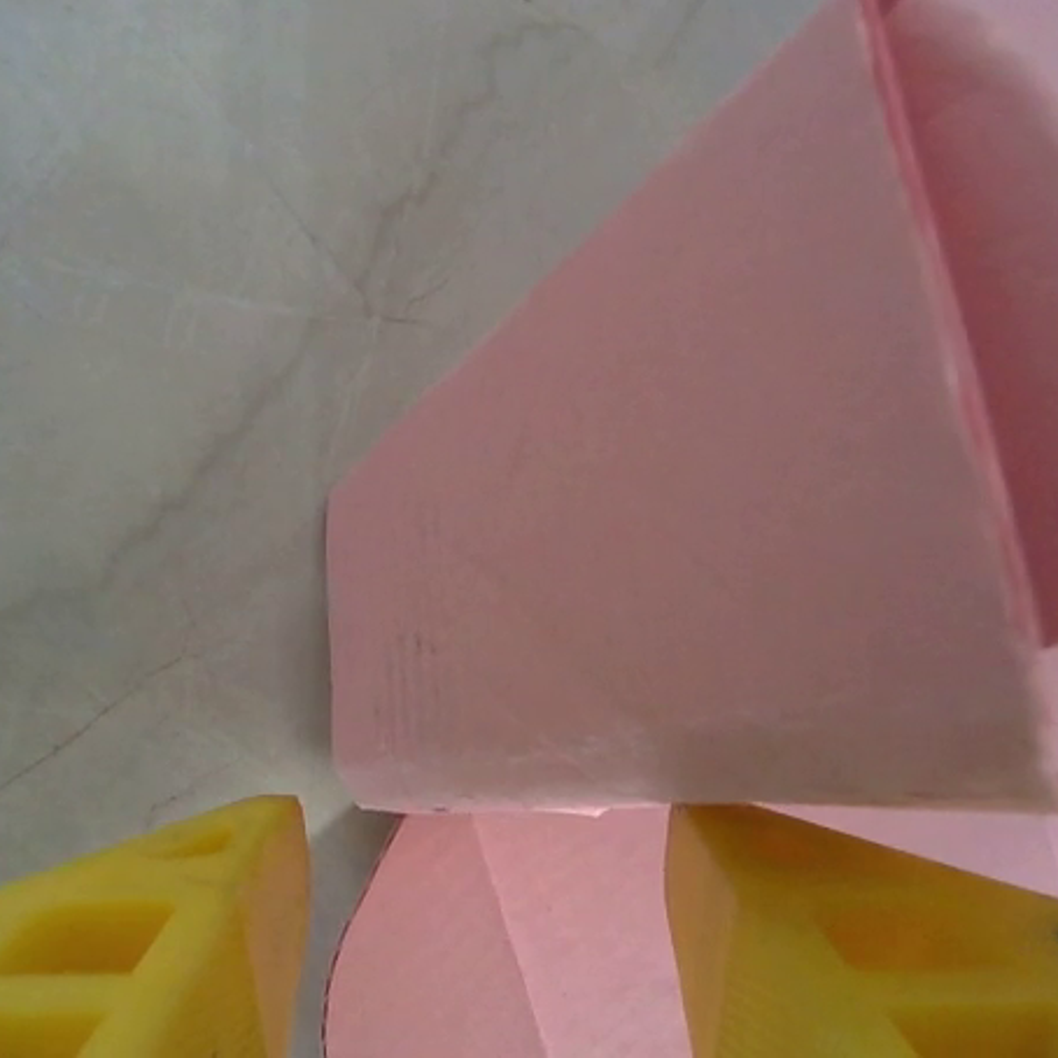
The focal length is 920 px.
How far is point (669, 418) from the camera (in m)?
0.070
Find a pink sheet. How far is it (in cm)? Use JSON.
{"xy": [856, 422], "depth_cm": 5.6}
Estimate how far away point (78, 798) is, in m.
0.115
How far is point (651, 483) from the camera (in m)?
0.072
